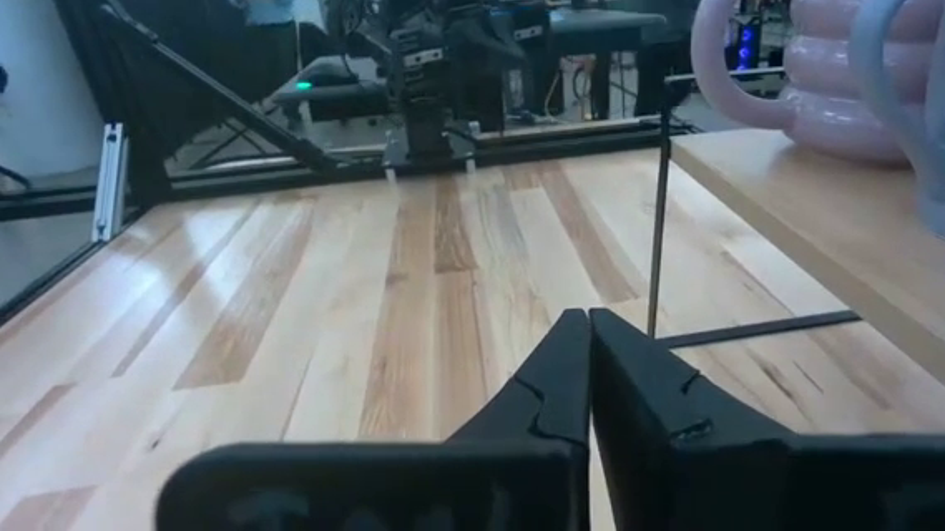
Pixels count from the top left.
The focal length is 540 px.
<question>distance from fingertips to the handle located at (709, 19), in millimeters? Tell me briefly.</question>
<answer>That's about 178 mm.</answer>
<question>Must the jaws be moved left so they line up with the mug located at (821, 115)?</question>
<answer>no</answer>
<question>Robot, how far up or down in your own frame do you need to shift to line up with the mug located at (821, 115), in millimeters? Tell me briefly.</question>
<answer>Target offset 22 mm up.</answer>
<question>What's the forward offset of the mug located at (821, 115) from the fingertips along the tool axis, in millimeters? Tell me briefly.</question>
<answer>Still 150 mm.</answer>
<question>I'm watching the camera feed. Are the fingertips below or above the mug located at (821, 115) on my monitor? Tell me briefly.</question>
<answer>In the picture, the fingertips are below the mug located at (821, 115).</answer>
